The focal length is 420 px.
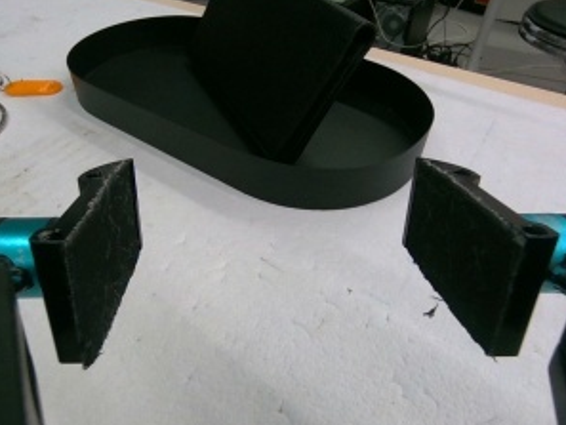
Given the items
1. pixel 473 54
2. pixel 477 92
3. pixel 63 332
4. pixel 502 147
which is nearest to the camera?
pixel 63 332

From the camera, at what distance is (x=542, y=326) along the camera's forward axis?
0.639ft

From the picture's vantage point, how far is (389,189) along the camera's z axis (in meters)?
0.250

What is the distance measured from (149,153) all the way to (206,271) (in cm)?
11.2

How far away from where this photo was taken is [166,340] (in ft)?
0.575

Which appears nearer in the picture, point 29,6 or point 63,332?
point 63,332

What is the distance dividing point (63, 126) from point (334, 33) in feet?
0.668

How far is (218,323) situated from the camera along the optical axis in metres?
0.183

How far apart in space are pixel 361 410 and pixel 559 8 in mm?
1048

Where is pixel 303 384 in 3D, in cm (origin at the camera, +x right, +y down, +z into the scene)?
(0.8, 6.8, 16.6)

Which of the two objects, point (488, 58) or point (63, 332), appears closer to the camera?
point (63, 332)

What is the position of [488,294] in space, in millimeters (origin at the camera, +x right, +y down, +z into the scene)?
(40, 16, 86)

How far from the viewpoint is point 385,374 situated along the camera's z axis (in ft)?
0.565

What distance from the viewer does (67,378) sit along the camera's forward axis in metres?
0.159

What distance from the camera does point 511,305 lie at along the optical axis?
0.081 metres

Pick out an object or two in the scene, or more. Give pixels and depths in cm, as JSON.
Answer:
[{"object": "tray", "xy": [332, 195], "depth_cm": 23.4}]

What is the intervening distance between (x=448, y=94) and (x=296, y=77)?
0.540 ft

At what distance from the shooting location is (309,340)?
181 millimetres
